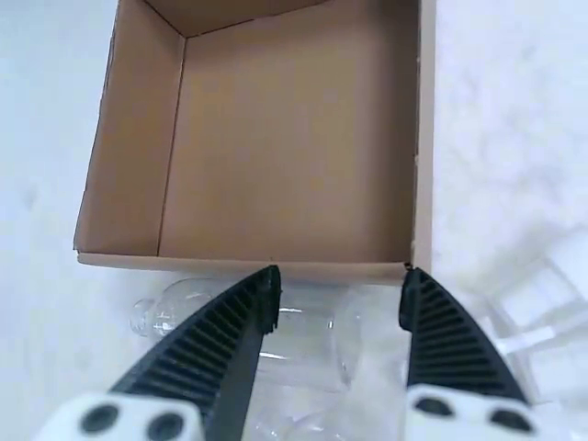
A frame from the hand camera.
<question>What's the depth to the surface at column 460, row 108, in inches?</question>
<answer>7.4 in</answer>
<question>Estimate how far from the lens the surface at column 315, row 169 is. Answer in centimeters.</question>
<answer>21.1 cm</answer>
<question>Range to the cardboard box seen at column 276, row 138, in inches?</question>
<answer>8.8 in</answer>
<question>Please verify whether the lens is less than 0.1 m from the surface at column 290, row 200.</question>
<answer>no</answer>
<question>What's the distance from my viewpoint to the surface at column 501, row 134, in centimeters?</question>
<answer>17.9 cm</answer>
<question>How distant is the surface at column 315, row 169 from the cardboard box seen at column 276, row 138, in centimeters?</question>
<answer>3.1 cm</answer>
